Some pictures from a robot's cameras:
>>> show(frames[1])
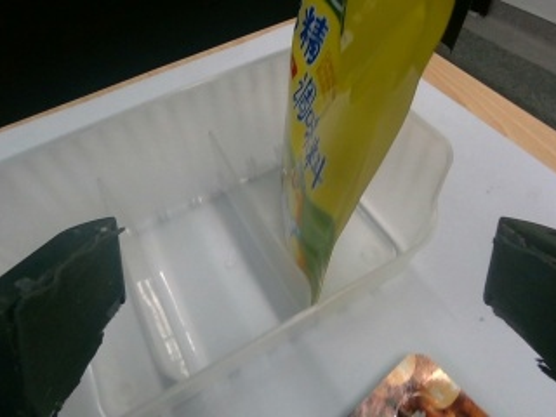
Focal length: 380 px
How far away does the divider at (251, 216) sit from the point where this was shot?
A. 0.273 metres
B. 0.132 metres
A. 0.273 metres
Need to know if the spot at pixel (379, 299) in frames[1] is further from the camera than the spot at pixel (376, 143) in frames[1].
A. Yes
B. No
A. Yes
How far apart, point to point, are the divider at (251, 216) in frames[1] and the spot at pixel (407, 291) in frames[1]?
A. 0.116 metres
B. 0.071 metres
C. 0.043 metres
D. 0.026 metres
A. 0.116 metres
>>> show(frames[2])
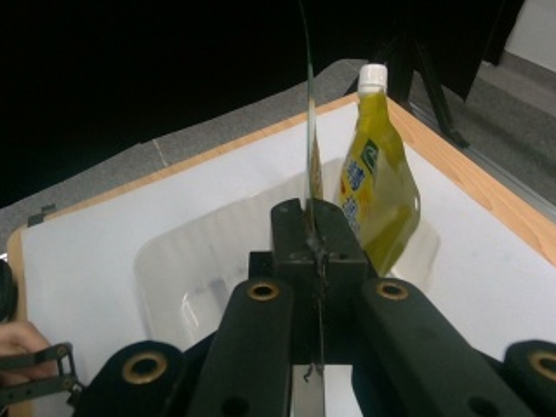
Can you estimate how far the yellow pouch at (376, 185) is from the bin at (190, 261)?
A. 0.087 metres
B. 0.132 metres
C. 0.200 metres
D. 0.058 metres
C. 0.200 metres
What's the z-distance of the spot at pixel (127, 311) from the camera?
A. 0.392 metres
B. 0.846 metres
A. 0.392 metres
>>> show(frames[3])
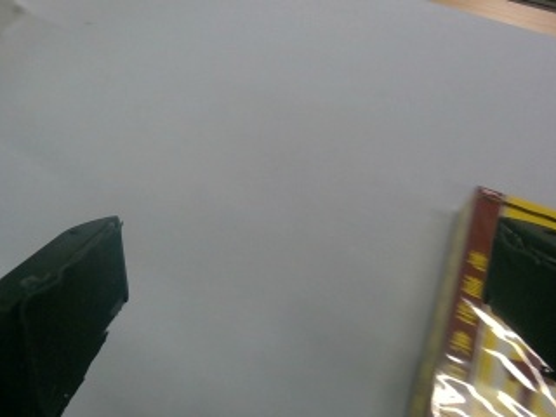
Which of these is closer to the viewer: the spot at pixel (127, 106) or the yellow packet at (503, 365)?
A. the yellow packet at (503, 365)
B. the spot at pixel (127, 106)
A. the yellow packet at (503, 365)
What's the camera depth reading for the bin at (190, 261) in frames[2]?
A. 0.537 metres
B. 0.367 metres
B. 0.367 metres
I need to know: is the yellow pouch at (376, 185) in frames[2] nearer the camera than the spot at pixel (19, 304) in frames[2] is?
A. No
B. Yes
B. Yes
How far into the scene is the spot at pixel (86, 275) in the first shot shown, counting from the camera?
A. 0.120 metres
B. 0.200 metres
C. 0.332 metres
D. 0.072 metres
D. 0.072 metres
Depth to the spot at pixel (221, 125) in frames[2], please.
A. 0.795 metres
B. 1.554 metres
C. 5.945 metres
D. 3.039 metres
B. 1.554 metres
